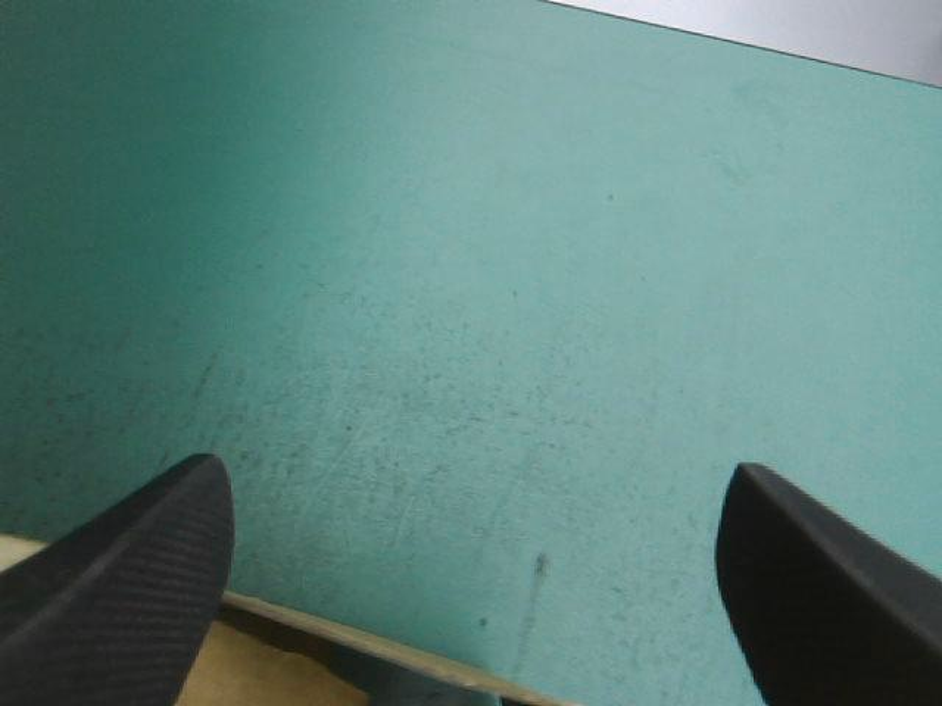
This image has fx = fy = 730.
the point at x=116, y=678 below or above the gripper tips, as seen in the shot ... below
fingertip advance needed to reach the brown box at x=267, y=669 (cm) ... 15
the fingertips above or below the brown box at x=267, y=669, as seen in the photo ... above
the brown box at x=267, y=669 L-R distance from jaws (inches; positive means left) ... 4
